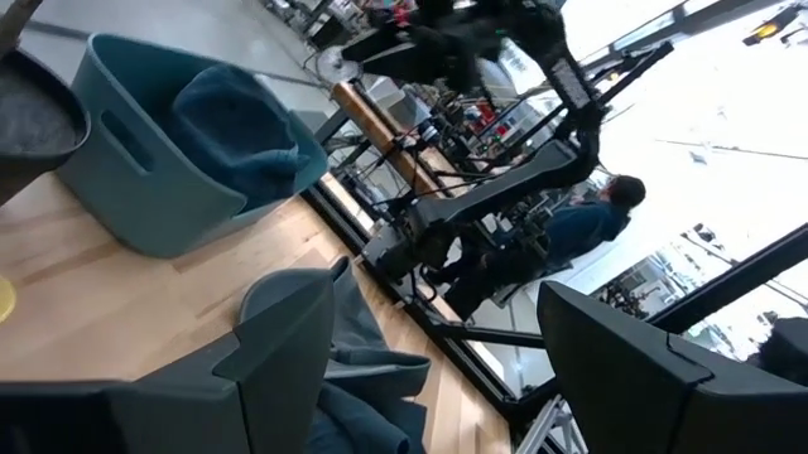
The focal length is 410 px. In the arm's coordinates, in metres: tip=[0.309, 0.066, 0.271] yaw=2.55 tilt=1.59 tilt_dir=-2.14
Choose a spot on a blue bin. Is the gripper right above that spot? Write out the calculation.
Blue bin: pixel (167, 209)
Going straight down, the gripper lands: below the picture
Offset right in the picture: about -0.120 m
Offset up in the picture: about 0.239 m
Picture right, in the arm's axes = (cos(yaw), sin(yaw)) = (cos(2.55), sin(2.55)) = (-0.830, 0.558)
Picture up, in the arm's axes = (-sin(yaw), cos(yaw)) = (-0.558, -0.830)
Move = offset right * picture right + offset up * picture up = -0.120 * (-0.830, 0.558) + 0.239 * (-0.558, -0.830) = (-0.034, -0.265) m
New position = tip + move = (0.309, 0.066) + (-0.034, -0.265) = (0.275, -0.199) m
Length of the move = sqrt((-0.034)^2 + (-0.265)^2) = 0.267 m
Lined up (within 0.02 m)? 0.267 >= 0.02, so no
